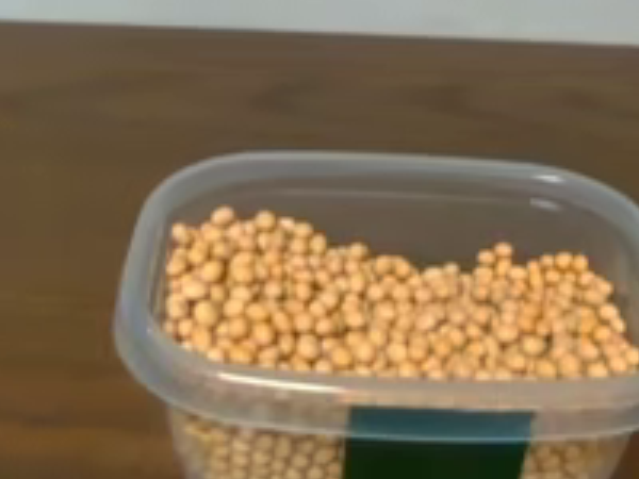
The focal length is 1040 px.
depth from camera for pixel <394, 199>
No need to be exact.
13 inches

From where this photo was taken, how far away is pixel <573, 11>? No need to be exact.
24 inches

What is the distance between the camera and pixel <273, 359>? No need to be exact.
11 inches

